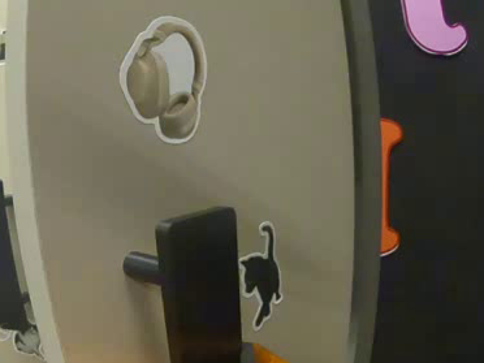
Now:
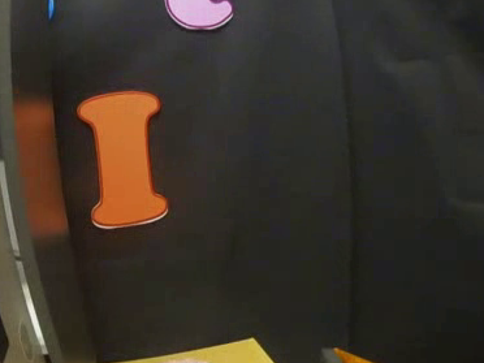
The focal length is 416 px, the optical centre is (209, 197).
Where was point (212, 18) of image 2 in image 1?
[450, 43]
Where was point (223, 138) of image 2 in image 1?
[463, 172]
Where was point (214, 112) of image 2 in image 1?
[456, 144]
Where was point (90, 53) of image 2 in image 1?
hidden
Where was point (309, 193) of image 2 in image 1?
out of view
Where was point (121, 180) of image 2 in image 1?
hidden
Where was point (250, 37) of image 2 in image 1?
out of view
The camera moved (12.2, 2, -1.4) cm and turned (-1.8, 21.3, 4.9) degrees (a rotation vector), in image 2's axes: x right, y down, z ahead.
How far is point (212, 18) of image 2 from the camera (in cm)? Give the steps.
Same point in image 1: (450, 43)
Lens distortion: too large to triangulate
Depth ~ 58.0 cm
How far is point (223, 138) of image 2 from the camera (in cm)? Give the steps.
Same point in image 1: (463, 172)
Lens distortion: too large to triangulate
Depth ~ 61.1 cm
